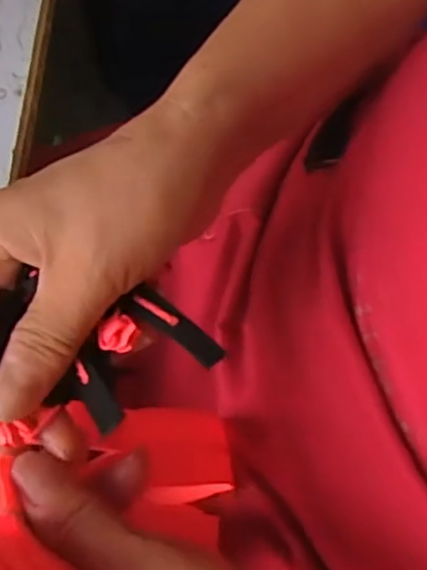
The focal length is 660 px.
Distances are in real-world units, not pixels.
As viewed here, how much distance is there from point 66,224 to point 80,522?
98mm

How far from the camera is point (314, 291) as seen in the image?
317 mm

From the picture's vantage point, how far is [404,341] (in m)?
0.26

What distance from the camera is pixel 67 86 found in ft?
2.39

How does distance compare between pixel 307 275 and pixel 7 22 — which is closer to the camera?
pixel 307 275

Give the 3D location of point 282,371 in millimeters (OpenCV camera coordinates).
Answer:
(33, 41, 331)

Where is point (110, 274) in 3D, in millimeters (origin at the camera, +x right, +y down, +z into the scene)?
(-36, -4, 229)

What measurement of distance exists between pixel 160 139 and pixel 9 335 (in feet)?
0.29

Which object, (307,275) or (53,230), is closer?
(53,230)

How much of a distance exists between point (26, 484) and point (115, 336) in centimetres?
5.7

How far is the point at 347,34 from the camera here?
30.9 centimetres

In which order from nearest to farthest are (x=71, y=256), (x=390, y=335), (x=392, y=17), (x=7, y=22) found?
(x=71, y=256)
(x=390, y=335)
(x=392, y=17)
(x=7, y=22)

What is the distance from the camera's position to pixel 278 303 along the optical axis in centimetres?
33.8

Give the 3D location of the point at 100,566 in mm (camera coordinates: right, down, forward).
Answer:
(-35, 86, 217)

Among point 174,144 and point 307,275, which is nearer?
point 174,144

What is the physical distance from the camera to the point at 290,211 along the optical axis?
13.80 inches

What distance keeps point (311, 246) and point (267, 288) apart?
0.125ft

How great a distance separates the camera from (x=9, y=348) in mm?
235

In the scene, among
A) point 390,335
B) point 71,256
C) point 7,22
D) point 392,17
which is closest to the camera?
point 71,256

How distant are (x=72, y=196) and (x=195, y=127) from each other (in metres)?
0.05

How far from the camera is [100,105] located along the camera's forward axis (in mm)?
758

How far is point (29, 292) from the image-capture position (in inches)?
9.57

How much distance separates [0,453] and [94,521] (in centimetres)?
4.0
